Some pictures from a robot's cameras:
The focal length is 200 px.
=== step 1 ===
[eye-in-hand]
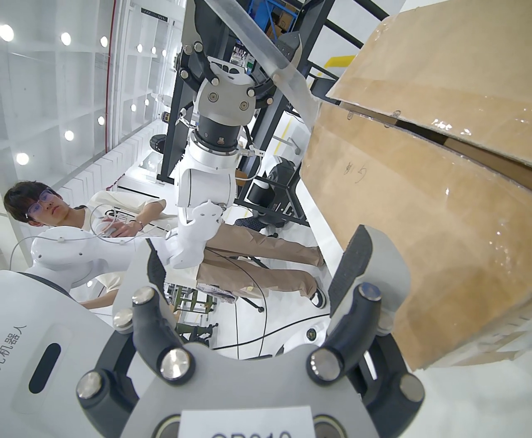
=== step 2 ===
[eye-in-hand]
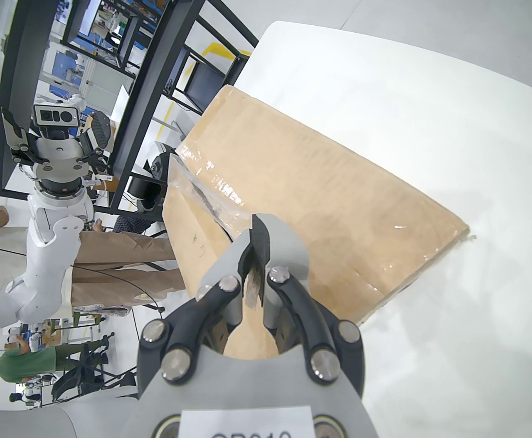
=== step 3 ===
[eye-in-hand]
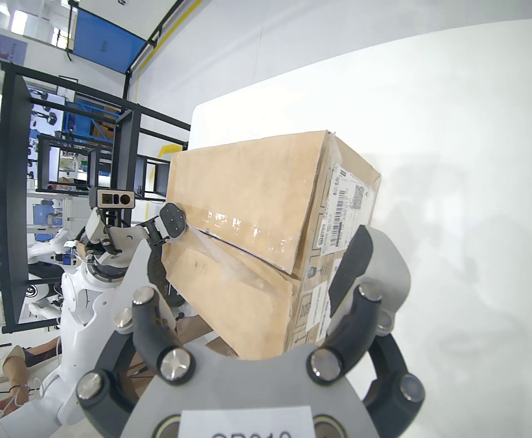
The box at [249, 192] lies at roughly 22.5 centimeters from the camera.
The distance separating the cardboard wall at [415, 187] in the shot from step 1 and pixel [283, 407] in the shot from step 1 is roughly 16.9 centimeters.
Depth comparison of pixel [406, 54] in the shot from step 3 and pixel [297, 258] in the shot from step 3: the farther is pixel [406, 54] in the shot from step 3.
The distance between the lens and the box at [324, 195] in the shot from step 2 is 15.3 centimeters.
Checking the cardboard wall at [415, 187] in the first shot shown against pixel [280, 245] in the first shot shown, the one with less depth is the cardboard wall at [415, 187] in the first shot shown.
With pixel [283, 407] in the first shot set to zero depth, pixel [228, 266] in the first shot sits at 94.3 centimeters.
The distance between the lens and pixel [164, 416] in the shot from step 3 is 4.9 centimeters.
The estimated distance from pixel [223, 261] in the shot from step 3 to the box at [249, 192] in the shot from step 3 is 9.6 centimeters.
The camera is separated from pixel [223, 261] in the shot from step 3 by 25.5 centimeters.
